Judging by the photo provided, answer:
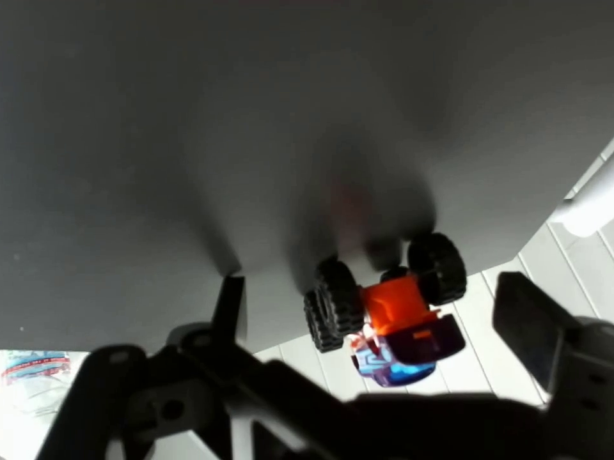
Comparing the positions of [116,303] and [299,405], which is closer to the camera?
[299,405]

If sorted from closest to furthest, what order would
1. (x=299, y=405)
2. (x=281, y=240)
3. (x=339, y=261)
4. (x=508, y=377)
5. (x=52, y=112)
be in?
(x=52, y=112)
(x=299, y=405)
(x=281, y=240)
(x=339, y=261)
(x=508, y=377)

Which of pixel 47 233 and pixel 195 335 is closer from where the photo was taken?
pixel 47 233

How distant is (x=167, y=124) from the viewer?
7.0 cm

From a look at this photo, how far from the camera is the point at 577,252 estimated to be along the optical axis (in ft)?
3.066

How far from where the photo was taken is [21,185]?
0.238 ft

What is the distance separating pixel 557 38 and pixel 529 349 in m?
0.094

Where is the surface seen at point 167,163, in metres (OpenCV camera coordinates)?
(-0.024, -0.011, 0.080)

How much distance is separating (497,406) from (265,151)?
6.7 cm

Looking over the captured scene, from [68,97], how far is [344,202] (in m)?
0.075

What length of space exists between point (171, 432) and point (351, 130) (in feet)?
0.275

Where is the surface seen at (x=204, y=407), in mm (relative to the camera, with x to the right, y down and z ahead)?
(-26, 44, 116)

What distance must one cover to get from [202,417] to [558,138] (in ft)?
0.379

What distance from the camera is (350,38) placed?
66mm

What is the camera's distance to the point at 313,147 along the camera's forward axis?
3.56 inches

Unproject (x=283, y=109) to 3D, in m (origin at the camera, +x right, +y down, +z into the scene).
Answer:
(-0.004, -0.020, 0.076)

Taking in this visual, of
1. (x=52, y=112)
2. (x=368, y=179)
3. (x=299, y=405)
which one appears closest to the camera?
(x=52, y=112)

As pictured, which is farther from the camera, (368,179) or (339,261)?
(339,261)

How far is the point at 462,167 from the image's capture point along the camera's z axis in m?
0.123

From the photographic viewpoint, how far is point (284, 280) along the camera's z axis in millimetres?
173

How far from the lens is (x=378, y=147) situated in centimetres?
9.9

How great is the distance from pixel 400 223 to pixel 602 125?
59 millimetres

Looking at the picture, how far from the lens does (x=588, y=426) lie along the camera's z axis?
7.9 centimetres
